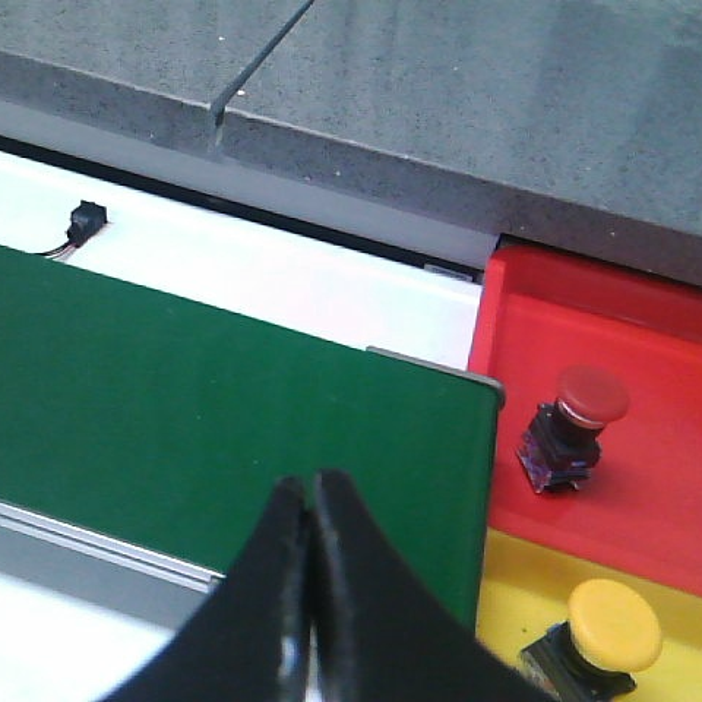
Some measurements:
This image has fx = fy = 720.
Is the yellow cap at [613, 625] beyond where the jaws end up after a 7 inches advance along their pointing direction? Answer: no
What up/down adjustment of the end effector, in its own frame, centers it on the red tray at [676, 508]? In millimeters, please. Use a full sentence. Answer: The up/down move of the end effector in its own frame that lines it up with the red tray at [676, 508] is 177 millimeters down.
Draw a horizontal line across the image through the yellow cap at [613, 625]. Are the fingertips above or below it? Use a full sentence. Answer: In the image, the fingertips are above the yellow cap at [613, 625].
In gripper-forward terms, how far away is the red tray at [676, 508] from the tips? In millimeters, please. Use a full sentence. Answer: The forward offset of the red tray at [676, 508] from the gripper's fingertips along the gripper's pointing direction is 271 millimeters.
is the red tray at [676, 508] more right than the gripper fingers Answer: yes
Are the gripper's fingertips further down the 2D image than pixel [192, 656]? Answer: No.
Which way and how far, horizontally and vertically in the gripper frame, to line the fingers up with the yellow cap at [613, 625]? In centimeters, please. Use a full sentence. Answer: In the gripper frame, pointing the fingers straight at the yellow cap at [613, 625] calls for a shift of 12.1 centimeters right and 14.4 centimeters down.
